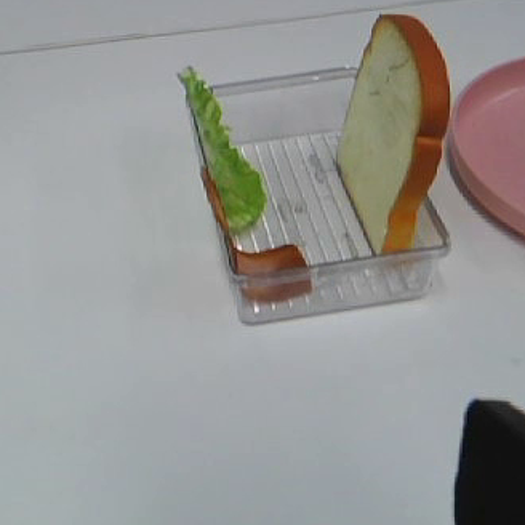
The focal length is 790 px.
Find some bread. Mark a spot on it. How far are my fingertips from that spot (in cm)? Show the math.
Where the fingertips would meet: at (199, 459), depth ≈ 12.1 cm
Bread: at (397, 117), depth ≈ 47.3 cm
Ahead = object depth − fingertip depth = 47.3 − 12.1 = 35.2 cm
Right of the fingertips ≈ 11.8 cm
Down from the fingertips ≈ -11.2 cm
Straight-line distance = √(ahead² + right² + down²) = √(35.2² + 11.8² + (-11.2)²) = 38.8 cm
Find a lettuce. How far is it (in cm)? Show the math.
Position in the image: (240, 186)
Edge pixels: (204, 82), (252, 223)
Size in the image = √((252 − 204)² + (223 − 82)²) = 149 px
Actual size ≈ 10.6 cm
Depth = focal length × actual size ÷ size in the image = 790 × 10.6 ÷ 149 = 56.2 cm
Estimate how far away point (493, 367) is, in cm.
46.5
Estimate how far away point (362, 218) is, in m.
0.540
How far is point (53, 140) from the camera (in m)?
0.625
